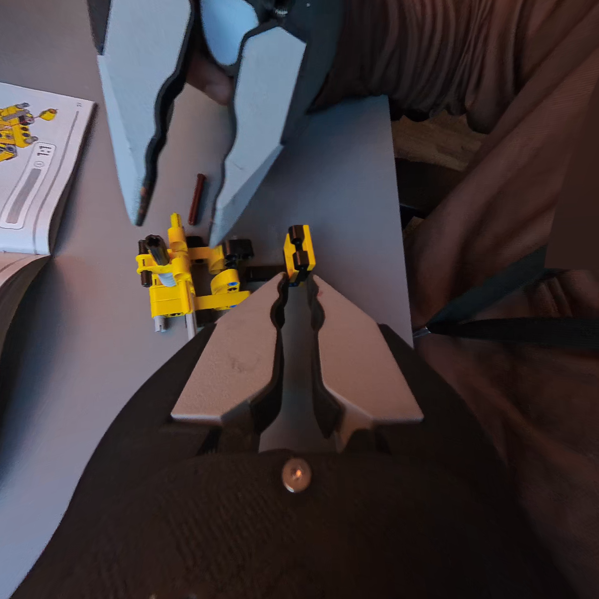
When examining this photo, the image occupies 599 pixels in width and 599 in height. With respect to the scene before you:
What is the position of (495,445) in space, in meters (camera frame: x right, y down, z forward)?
(0.130, 0.097, 0.167)

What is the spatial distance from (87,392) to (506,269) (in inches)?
9.95

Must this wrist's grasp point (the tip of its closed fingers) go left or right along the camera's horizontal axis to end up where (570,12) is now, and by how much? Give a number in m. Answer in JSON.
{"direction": "right", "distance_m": 0.213}

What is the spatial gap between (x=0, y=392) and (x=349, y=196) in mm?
241

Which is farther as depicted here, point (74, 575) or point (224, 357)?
point (224, 357)

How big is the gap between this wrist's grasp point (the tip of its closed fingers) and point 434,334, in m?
0.132

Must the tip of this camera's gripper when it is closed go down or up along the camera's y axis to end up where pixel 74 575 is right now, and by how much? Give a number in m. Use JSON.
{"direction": "down", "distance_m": 0.057}

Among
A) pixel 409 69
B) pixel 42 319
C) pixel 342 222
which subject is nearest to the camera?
pixel 42 319

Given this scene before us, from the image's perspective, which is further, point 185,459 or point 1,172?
point 1,172

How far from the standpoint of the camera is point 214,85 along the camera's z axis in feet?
0.464

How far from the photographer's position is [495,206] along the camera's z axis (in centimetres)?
20.0

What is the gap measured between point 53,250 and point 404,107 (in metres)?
0.364

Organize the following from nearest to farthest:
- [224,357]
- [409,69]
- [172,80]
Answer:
[224,357]
[172,80]
[409,69]

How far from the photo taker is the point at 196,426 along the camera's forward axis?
0.205ft

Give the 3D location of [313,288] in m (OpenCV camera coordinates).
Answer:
(0.007, -0.005, 0.120)

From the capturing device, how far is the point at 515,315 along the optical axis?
6.84 inches

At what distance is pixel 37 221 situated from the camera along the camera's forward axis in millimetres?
134

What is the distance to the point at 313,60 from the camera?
11.4cm

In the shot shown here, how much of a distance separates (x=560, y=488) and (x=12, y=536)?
0.852 feet

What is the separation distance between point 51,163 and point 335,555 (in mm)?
226

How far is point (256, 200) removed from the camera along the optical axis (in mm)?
186

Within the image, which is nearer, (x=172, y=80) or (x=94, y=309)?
(x=172, y=80)

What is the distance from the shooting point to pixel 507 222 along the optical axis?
18.8 cm

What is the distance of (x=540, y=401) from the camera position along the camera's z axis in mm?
152

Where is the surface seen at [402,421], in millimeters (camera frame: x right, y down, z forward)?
(26, 31, 63)

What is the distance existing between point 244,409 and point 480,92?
0.381m

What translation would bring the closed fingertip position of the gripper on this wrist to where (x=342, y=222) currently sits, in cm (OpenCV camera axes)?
(3.5, -4.7, 5.0)
